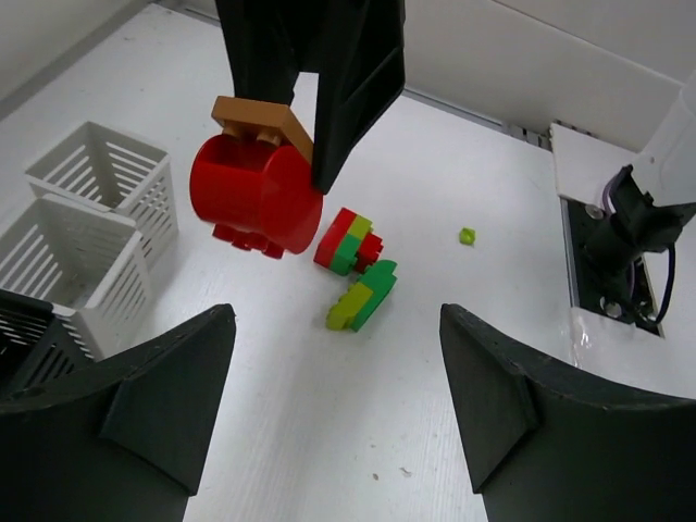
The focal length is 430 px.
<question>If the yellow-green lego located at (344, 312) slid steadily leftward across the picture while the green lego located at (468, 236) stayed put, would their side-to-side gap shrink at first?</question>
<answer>no</answer>
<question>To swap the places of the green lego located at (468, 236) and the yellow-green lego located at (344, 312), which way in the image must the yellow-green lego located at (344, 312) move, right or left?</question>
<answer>right</answer>
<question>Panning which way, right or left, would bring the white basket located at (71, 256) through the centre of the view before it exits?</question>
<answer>left</answer>
